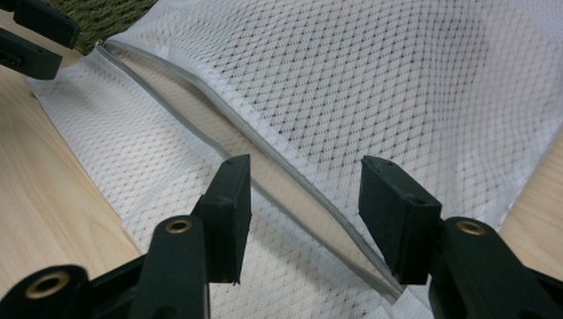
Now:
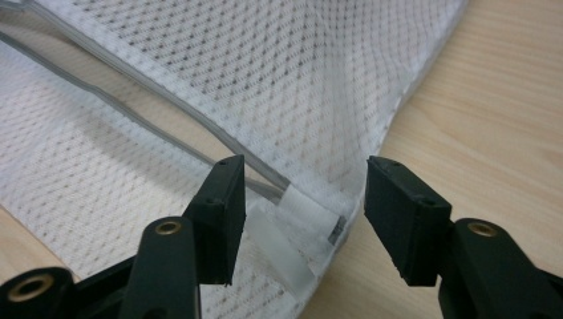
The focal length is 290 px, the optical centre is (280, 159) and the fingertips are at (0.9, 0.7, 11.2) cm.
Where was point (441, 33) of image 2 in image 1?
[545, 147]
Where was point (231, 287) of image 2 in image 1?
out of view
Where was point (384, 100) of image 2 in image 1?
[491, 214]
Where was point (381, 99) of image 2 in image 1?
[489, 212]
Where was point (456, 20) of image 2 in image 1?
[558, 133]
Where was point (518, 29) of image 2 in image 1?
out of view
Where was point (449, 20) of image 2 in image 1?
[552, 134]
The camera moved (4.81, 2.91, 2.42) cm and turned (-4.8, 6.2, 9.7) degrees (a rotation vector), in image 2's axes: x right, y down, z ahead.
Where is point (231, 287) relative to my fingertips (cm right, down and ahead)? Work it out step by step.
Same point in image 1: out of view, so can't triangulate
Depth by eye ≈ 13.5 cm
Right of the camera = (x - centre x) × depth / focal length = (231 - 280) × 13.5 / 290 = -2.3 cm
Down from the camera = (y - centre y) × depth / focal length = (287 - 159) × 13.5 / 290 = 6.0 cm
Offset = (right, down, depth) - fingertips = (-2.3, 6.0, 13.5) - (0.9, 0.7, 11.2) = (-3.2, 5.3, 2.3) cm
Between the fingers? no
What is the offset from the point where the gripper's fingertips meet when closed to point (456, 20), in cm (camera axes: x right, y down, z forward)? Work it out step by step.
Same point in image 1: (558, 133)
Lens distortion: small
Without the rotation = (558, 133) rotated by (4.8, -6.2, -9.7) degrees = (498, 71)
Disparity in y = 71 - 20 = 51 px
Pixels from centre = 71 - 159 = -88 px
Depth = (focal length × move down - pixels from centre × move ahead) / disparity = (290 × 2.91 - (-88) × 2.42) / 51 = (843.9 - (-212.96)) / 51 = 1056.86 / 51 = 20.7 cm
Right of the camera ≈ 12.6 cm
Down from the camera ≈ -10.1 cm
Offset = (right, down, depth) - fingertips = (12.6, -10.1, 20.7) - (0.9, 0.7, 11.2) = (11.7, -10.8, 9.5) cm
Between the fingers? no
